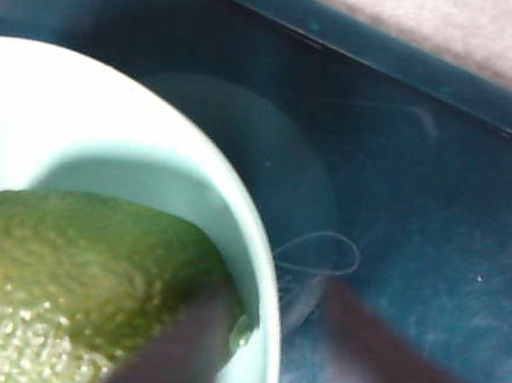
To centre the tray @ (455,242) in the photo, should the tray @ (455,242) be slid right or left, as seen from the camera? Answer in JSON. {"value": "left"}
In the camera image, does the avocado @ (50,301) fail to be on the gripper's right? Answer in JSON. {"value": "yes"}
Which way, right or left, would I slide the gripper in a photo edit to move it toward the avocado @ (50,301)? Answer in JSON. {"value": "left"}
